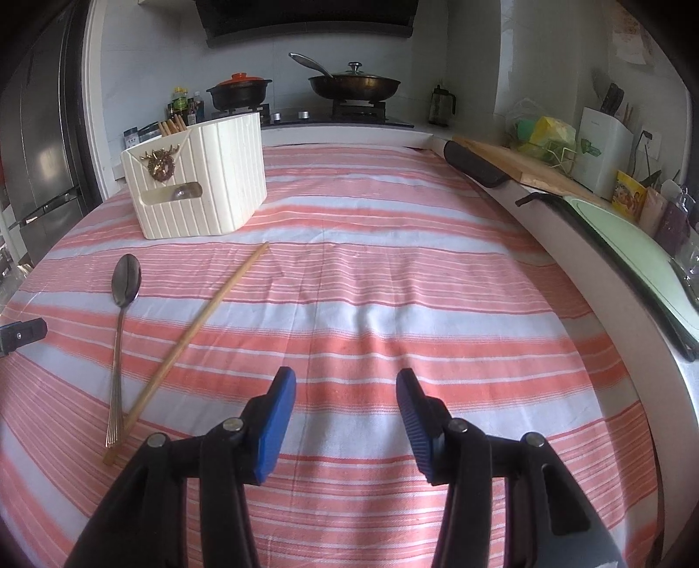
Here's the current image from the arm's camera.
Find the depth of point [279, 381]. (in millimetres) Approximately 104 millimetres.
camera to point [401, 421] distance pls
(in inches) Approximately 5.1 inches.
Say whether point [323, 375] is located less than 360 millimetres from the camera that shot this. Yes.
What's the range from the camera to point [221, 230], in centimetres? Approximately 26.4 centimetres.
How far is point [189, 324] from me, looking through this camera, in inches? Approximately 6.9 inches.
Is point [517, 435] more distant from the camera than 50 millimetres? Yes.
